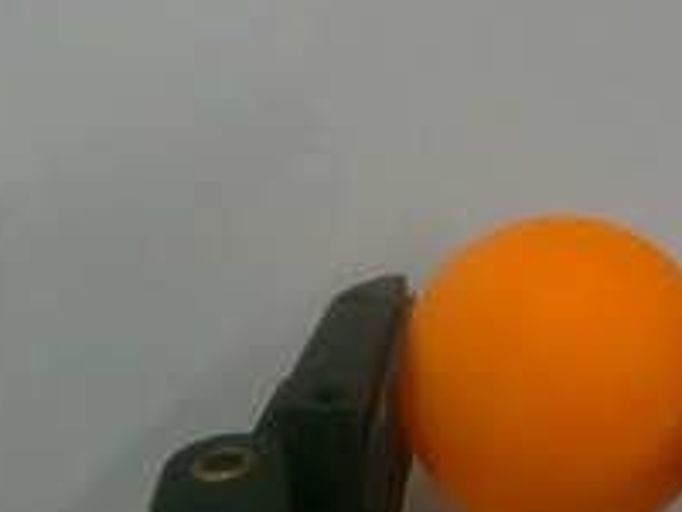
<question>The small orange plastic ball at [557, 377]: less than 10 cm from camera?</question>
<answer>yes</answer>
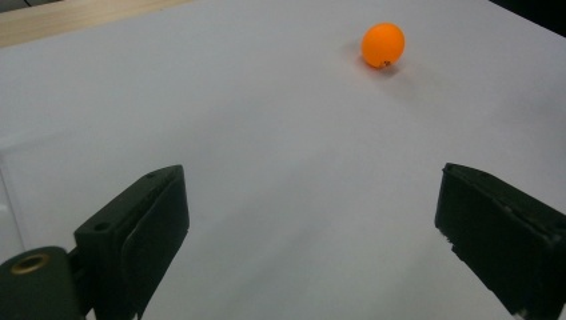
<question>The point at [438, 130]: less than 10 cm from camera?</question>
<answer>no</answer>
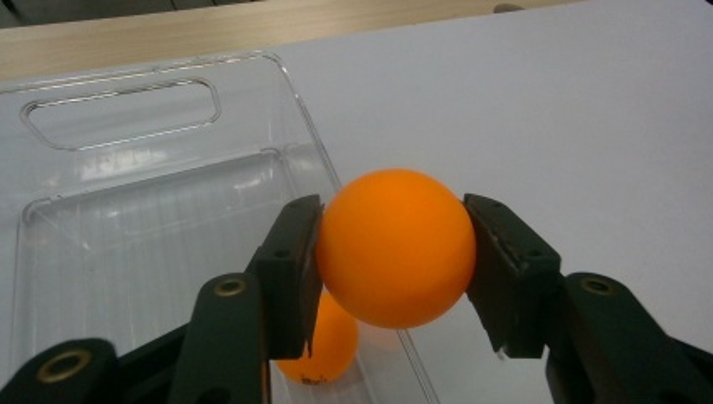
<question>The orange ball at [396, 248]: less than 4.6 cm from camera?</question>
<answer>no</answer>
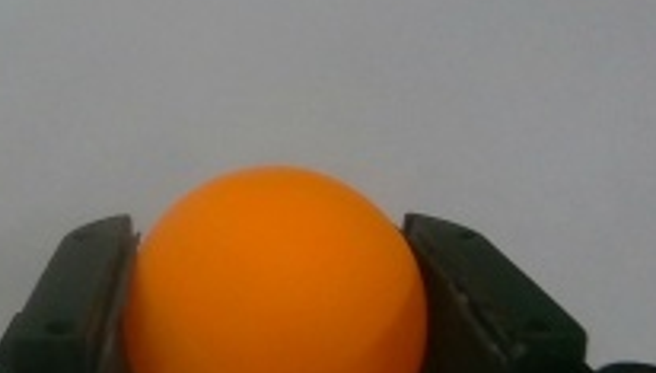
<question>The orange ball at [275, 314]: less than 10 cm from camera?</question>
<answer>yes</answer>
